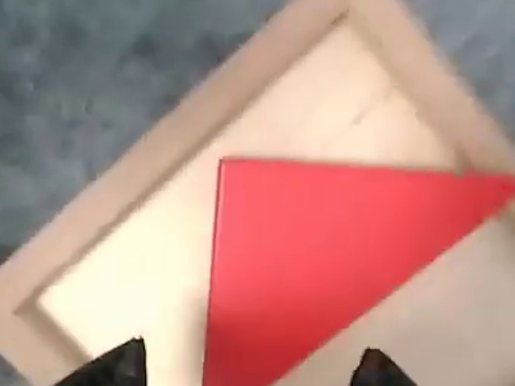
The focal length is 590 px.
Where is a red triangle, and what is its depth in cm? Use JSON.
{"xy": [339, 264], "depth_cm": 14.2}
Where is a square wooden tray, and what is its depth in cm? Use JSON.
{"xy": [153, 164], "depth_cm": 13.5}
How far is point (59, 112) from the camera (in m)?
0.142
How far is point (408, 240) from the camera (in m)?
0.141
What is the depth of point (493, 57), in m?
0.142
